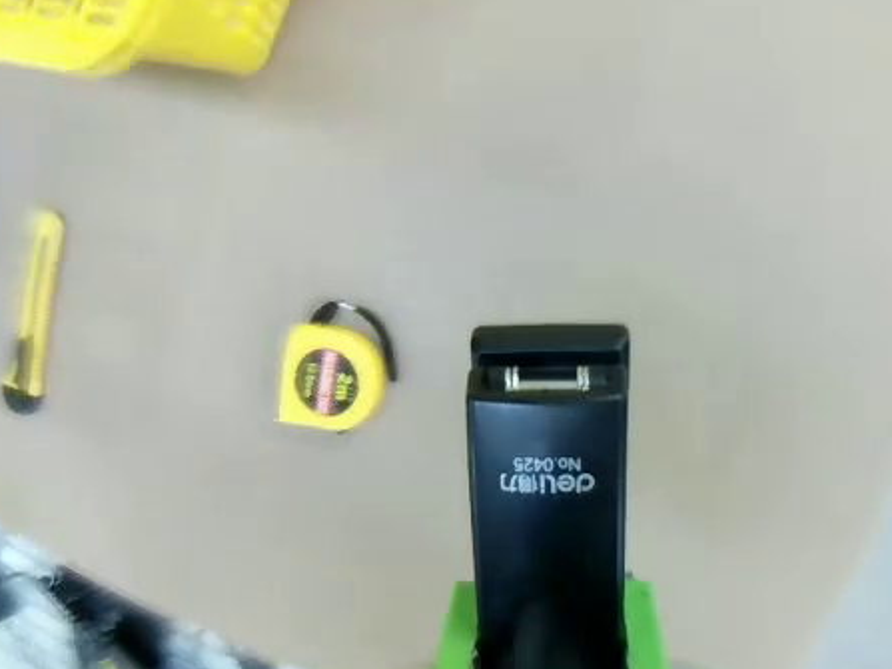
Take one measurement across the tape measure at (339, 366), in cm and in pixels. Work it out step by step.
True span ≈ 7.2 cm
Edges: (329, 428), (350, 304)
Apparent span = √((350 − 329)² + (428 − 304)²) = 126 px
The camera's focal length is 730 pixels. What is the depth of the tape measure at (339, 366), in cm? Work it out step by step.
Depth = focal length × true span / apparent span = 730 × 7.2 / 126 = 41.7 cm
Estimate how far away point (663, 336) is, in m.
0.414
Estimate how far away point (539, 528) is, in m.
0.113
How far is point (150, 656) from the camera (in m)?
0.613
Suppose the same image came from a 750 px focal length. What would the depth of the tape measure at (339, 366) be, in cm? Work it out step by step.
Depth = focal length × true span / apparent span = 750 × 7.2 / 126 = 42.9 cm
